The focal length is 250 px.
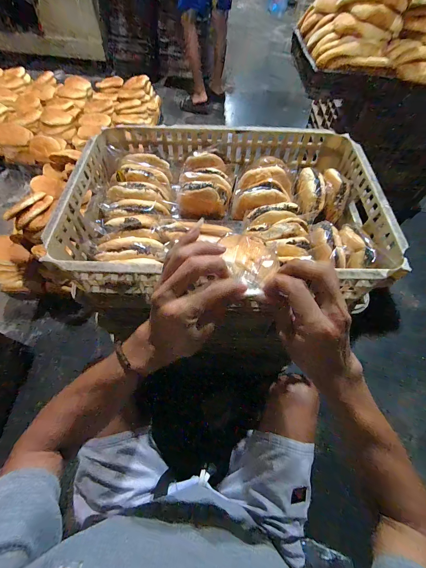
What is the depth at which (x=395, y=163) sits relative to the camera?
875mm

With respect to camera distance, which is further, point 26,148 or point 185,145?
point 26,148

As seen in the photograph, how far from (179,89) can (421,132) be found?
1.855 m

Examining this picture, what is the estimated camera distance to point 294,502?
43.8 cm

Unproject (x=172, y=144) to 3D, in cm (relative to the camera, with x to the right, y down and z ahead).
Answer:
(-10.2, -35.1, 63.5)

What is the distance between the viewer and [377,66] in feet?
1.989

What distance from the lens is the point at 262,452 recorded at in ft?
1.527

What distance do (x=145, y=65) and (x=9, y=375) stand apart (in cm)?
247.2

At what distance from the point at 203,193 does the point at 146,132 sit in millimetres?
227

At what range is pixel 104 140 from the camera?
595 mm

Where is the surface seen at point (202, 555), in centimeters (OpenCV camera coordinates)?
(-1.2, 28.8, 26.9)

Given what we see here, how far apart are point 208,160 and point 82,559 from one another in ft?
2.200

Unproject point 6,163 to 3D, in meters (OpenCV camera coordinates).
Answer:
(-1.205, -0.703, 1.481)

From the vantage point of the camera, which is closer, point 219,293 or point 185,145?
point 219,293

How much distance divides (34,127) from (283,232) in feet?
5.615

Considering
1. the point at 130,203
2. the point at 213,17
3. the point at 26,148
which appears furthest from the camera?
the point at 213,17

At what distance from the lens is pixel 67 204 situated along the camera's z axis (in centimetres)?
47.1

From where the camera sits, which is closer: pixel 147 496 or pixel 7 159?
pixel 147 496

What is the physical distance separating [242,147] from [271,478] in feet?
2.326

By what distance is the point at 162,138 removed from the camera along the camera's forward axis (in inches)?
24.70

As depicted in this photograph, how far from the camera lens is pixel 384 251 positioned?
0.461m

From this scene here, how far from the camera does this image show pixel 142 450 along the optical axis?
1.610ft

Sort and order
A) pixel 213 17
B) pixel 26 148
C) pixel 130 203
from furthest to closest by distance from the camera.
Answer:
pixel 213 17
pixel 26 148
pixel 130 203
